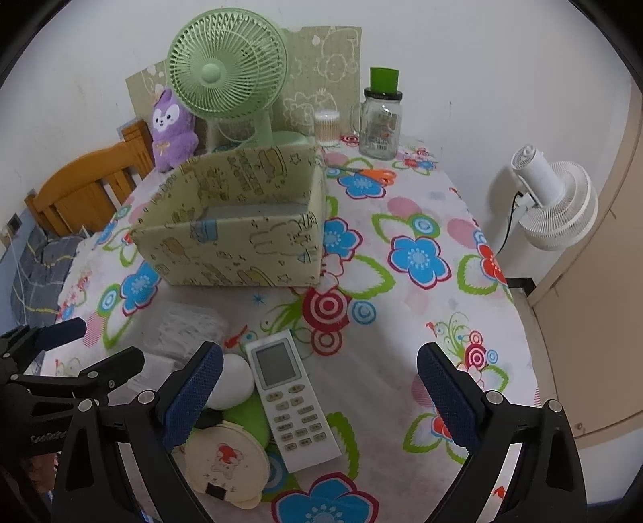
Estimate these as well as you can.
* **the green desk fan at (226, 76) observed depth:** 255 mm
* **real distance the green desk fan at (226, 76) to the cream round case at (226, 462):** 457 mm
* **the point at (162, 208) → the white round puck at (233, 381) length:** 215 mm
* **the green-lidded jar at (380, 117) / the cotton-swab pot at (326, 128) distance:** 128 mm
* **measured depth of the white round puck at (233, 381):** 183 mm
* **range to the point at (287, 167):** 301 mm
